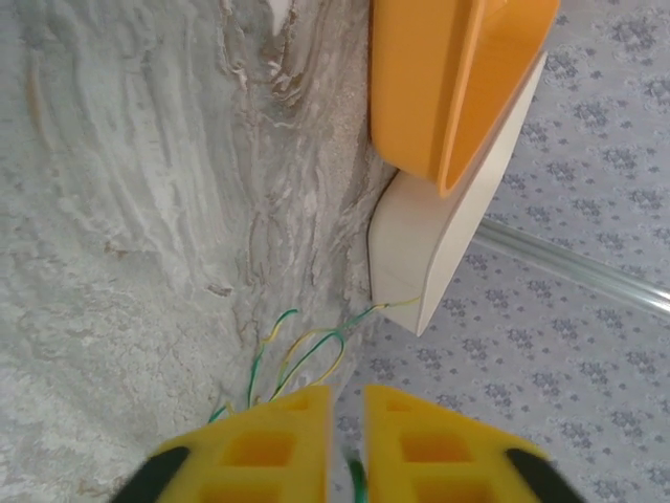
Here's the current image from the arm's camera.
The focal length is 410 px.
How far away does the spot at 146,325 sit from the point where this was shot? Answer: roughly 19.1 centimetres
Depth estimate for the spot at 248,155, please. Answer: roughly 20.7 centimetres
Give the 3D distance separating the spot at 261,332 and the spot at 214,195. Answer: roughly 13.8 centimetres
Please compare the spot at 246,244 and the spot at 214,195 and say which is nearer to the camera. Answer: the spot at 214,195
